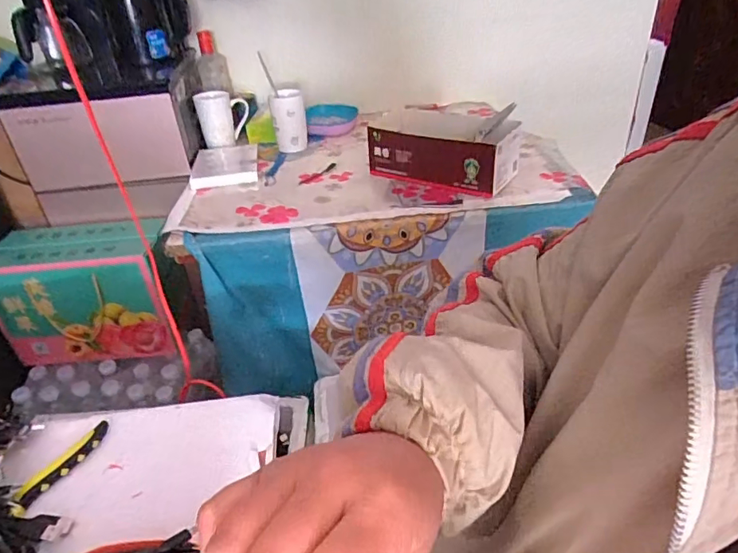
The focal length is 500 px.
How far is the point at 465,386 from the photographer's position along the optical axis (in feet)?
0.874

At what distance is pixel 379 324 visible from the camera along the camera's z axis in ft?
3.013

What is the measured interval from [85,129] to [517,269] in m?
0.882

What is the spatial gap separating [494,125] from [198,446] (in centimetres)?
71.3

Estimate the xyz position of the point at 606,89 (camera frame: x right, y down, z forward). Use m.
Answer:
(0.691, -0.545, 1.466)

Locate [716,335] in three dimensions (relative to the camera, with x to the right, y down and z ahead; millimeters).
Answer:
(125, 21, 182)

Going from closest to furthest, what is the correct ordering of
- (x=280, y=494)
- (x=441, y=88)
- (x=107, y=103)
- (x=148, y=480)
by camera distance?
(x=280, y=494) < (x=148, y=480) < (x=107, y=103) < (x=441, y=88)

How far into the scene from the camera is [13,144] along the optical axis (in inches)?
36.81

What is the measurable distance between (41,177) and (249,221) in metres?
0.473

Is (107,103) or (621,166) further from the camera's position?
(107,103)

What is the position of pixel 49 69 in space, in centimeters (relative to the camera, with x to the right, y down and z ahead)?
(-64.5, -41.8, 101.7)

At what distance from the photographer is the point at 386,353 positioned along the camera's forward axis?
0.294 meters

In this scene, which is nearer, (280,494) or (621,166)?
(280,494)

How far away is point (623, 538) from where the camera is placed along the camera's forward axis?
21.4 centimetres

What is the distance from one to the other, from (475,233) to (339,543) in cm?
70.3

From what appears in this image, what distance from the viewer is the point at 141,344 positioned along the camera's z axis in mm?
1006

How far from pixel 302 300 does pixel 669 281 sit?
0.707 meters

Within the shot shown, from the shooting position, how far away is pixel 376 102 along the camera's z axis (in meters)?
1.337

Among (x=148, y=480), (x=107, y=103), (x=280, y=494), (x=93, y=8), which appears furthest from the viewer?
(x=93, y=8)

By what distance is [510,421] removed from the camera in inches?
10.70

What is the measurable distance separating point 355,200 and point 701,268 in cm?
68.2

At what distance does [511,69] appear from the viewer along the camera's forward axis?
1.233 metres
